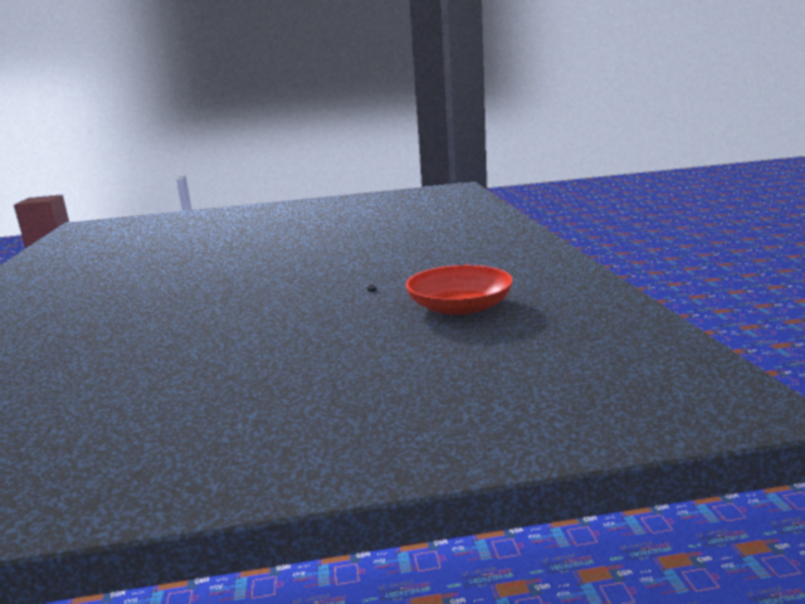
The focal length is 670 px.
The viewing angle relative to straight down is 70 deg.
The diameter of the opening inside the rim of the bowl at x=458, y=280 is 9.3cm.
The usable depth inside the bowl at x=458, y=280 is 2.0cm.
